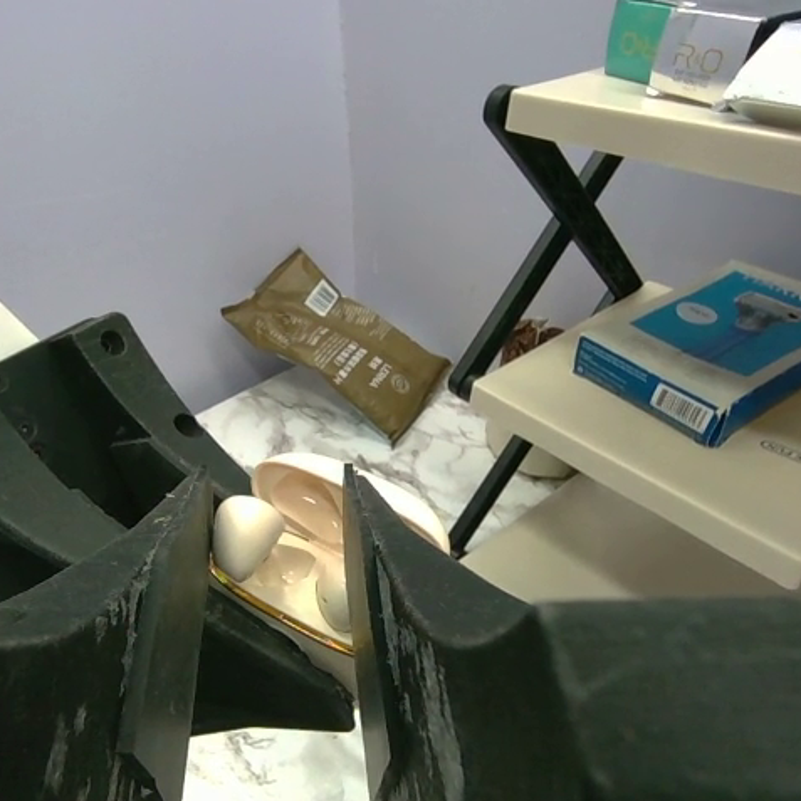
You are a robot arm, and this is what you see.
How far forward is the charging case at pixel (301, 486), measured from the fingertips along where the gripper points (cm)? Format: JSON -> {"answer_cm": 0.7}
